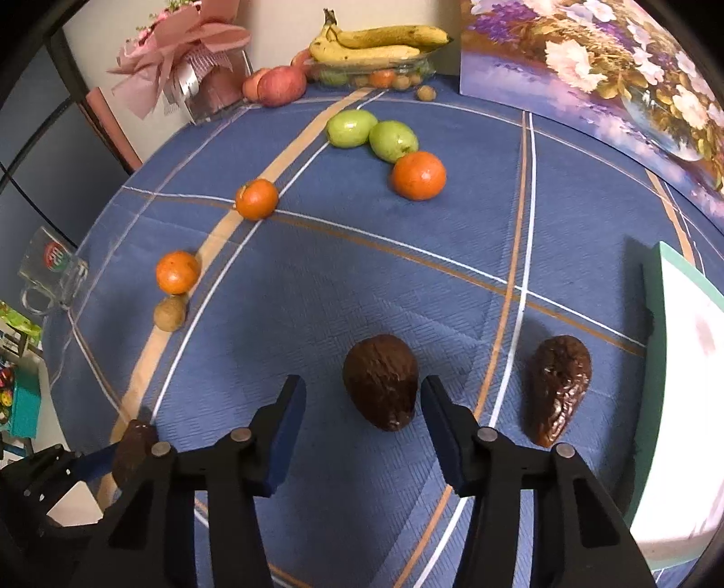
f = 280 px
How far does the camera sit from point (430, 478)? No need to be exact. 12cm.
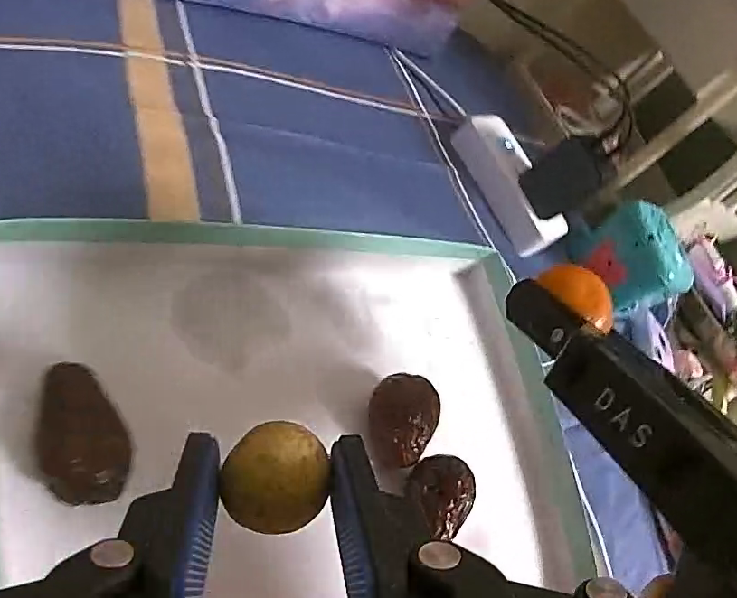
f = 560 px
How far does the camera sit from point (382, 255)? No need to be exact. 31cm.
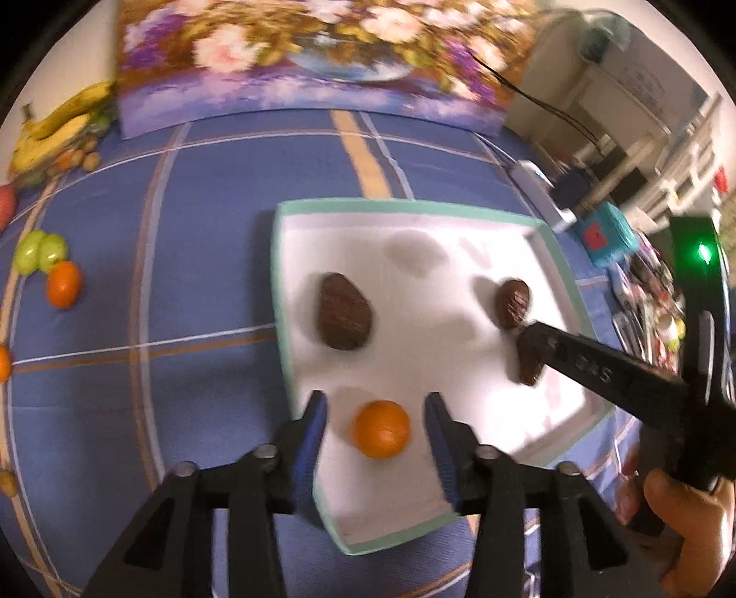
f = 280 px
How far does the camera sit from point (488, 97)? No need to be exact. 32cm.
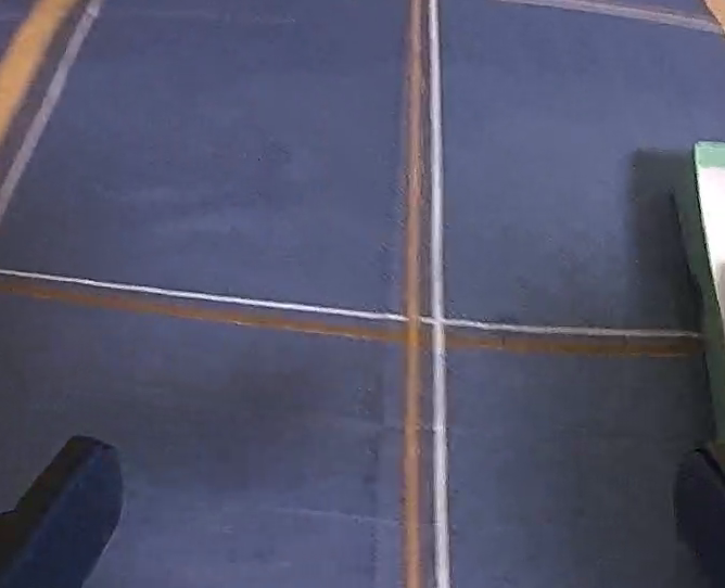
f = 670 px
How far does the camera sit from point (321, 261)? No need to be exact. 27cm.
